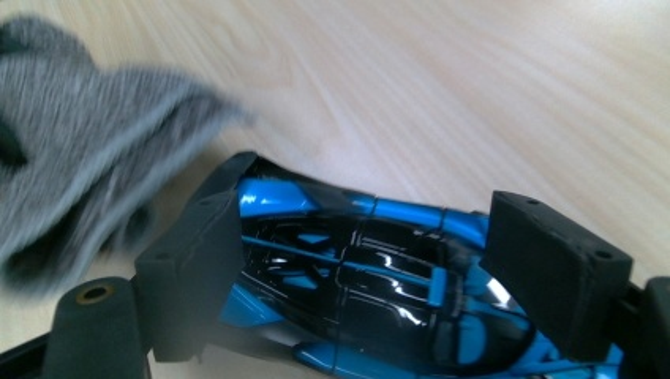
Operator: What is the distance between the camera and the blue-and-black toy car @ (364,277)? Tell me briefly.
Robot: It's roughly 10.5 centimetres from the lens.
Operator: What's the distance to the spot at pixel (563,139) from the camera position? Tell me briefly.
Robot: I'd say 16.0 centimetres.
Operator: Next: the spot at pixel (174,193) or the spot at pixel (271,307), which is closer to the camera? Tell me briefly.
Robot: The spot at pixel (271,307), it seems.
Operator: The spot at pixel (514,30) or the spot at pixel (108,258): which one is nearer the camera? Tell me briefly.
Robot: That would be the spot at pixel (108,258).
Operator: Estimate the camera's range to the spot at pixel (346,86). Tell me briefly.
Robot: That's 19.1 centimetres.
